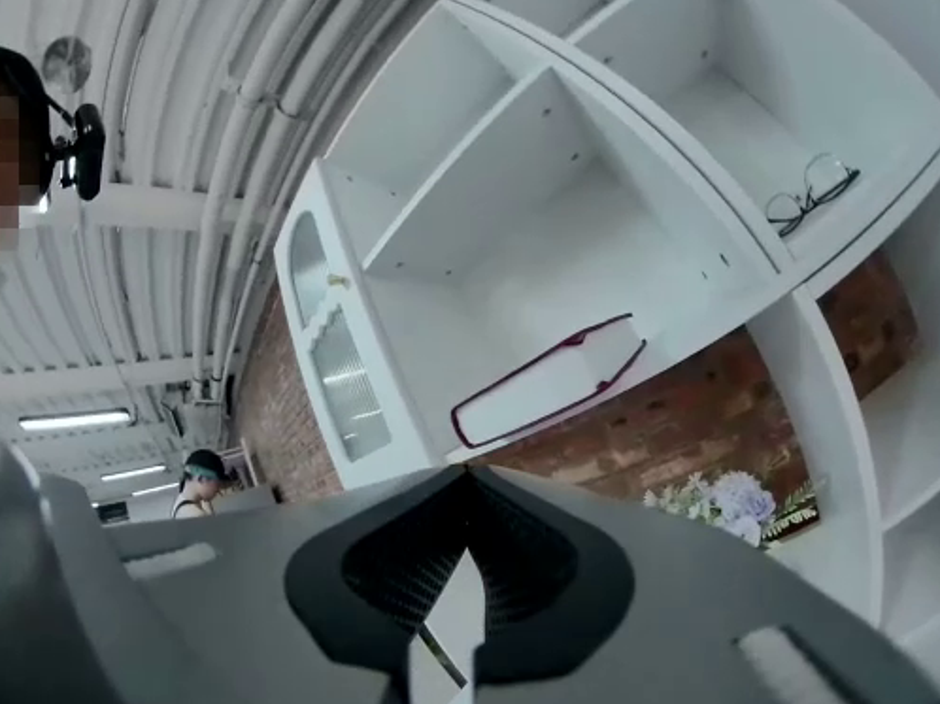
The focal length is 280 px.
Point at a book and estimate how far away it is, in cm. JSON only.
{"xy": [550, 380], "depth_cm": 21.2}
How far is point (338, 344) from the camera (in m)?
0.47
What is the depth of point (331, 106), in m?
0.87
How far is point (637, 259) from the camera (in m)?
0.41
